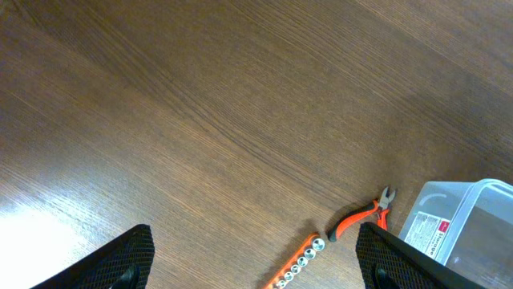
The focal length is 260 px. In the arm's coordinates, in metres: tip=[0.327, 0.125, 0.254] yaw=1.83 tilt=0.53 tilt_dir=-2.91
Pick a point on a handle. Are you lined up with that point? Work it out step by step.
Handle: at (364, 212)
Going straight down, the gripper lands at: (253, 182)
Gap right in the image ≈ 0.151 m
Gap up in the image ≈ -0.038 m
Image right, in the arm's axes = (cos(yaw), sin(yaw)) = (cos(1.83), sin(1.83)) = (-0.256, 0.967)
Image up, in the arm's axes = (-sin(yaw), cos(yaw)) = (-0.967, -0.256)
Move = gap right × image right + gap up × image up = 0.151 × (-0.256, 0.967) + (-0.038) × (-0.967, -0.256) = (-0.002, 0.156) m
New position = tip + move = (0.327, 0.125) + (-0.002, 0.156) = (0.325, 0.281) m
Length of the move = √((-0.002)² + 0.156²) = 0.156 m
Lined up (within 0.02 m)? 0.156 ≥ 0.02, so no
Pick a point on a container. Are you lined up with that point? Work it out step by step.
Container: at (458, 225)
Going straight down, the gripper lands at: (253, 182)
Gap right in the image ≈ 0.212 m
Gap up in the image ≈ -0.035 m
Image right, in the arm's axes = (cos(yaw), sin(yaw)) = (cos(1.83), sin(1.83)) = (-0.256, 0.967)
Image up, in the arm's axes = (-sin(yaw), cos(yaw)) = (-0.967, -0.256)
Move = gap right × image right + gap up × image up = 0.212 × (-0.256, 0.967) + (-0.035) × (-0.967, -0.256) = (-0.020, 0.214) m
New position = tip + move = (0.327, 0.125) + (-0.020, 0.214) = (0.307, 0.339) m
Length of the move = √((-0.020)² + 0.214²) = 0.215 m
Lined up (within 0.02 m)? 0.215 ≥ 0.02, so no
